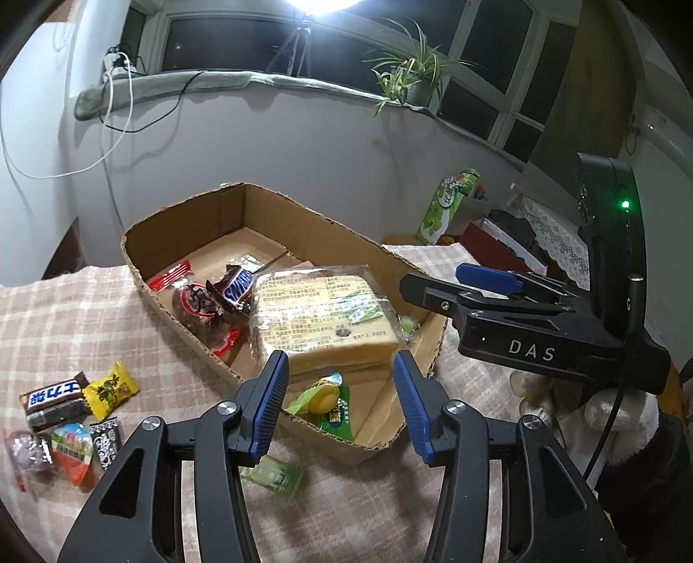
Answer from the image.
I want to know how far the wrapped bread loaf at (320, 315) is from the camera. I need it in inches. 7.8
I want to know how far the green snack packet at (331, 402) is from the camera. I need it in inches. 6.3
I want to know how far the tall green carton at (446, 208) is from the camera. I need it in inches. 32.3
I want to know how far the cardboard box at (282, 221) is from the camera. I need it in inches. 11.3
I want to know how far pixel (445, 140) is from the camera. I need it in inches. 27.6
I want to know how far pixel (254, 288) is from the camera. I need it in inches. 8.1
